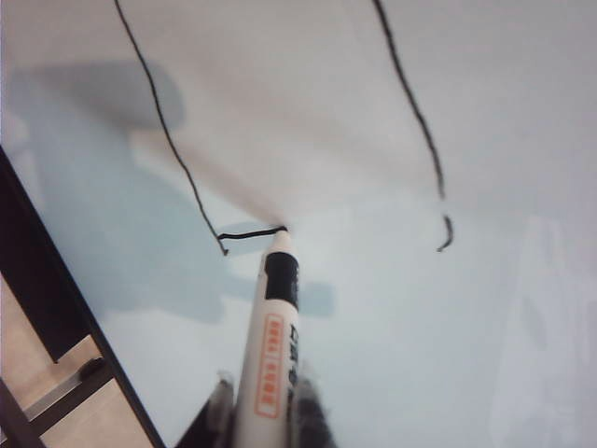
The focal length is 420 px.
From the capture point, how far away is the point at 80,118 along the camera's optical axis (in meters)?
0.226

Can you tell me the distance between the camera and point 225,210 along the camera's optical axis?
7.87 inches

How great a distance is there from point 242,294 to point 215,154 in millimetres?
74

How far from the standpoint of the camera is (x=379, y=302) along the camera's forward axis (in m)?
0.177

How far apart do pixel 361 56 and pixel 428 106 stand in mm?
28

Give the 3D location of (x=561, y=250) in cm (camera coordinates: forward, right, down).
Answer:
(13.4, 8.1, 0.9)

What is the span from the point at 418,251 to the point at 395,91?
0.058 metres

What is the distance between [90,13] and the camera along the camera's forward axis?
7.61 inches

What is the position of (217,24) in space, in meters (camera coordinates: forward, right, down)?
(0.162, -0.033, -0.075)

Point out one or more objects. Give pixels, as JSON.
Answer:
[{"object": "pen", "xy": [271, 355]}]

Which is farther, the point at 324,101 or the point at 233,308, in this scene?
the point at 233,308

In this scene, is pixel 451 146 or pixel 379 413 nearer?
pixel 451 146

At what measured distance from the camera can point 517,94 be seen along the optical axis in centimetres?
12.3

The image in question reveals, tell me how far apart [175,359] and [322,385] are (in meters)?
0.111

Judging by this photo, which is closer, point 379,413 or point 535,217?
point 535,217

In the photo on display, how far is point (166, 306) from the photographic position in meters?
0.257

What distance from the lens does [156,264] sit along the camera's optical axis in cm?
24.5

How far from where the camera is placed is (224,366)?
251 millimetres
